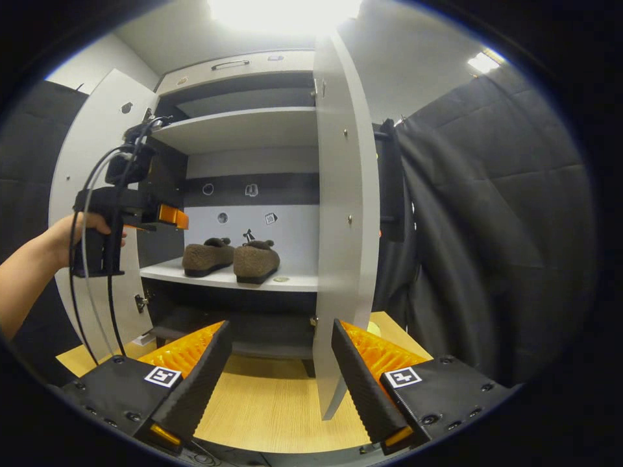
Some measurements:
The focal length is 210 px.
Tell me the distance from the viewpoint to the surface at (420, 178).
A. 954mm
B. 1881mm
A
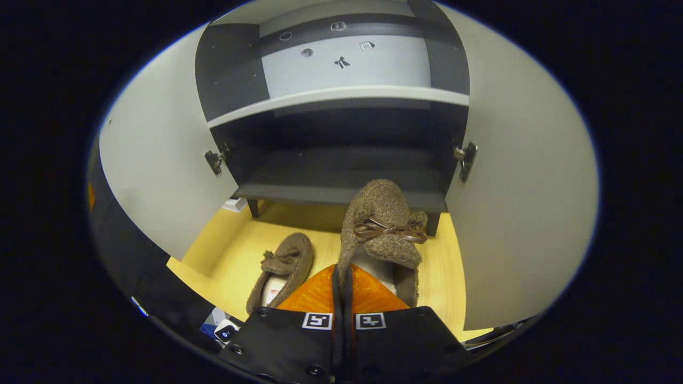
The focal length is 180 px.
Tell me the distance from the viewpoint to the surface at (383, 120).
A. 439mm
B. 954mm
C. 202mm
A
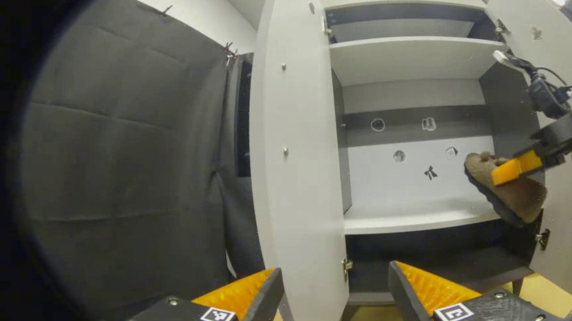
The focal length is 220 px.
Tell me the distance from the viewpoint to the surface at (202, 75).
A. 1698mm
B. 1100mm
B
